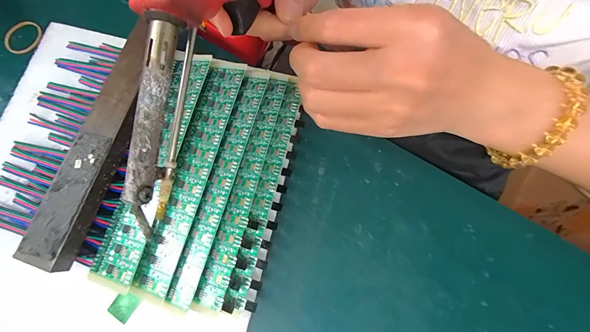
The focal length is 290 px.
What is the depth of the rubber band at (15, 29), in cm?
26.5
